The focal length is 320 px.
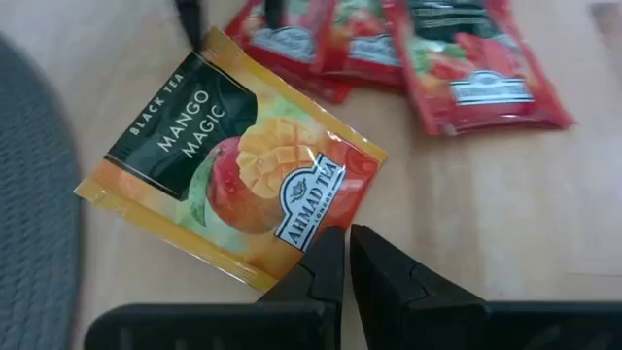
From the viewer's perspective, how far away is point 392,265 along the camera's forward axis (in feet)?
0.240

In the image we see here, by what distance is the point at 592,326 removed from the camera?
36mm

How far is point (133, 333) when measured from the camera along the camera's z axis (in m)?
0.036

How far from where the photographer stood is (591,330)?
36mm

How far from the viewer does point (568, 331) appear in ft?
0.118

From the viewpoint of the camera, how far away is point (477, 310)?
3.7cm

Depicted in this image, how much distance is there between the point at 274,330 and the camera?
0.118 ft

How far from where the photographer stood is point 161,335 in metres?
0.036
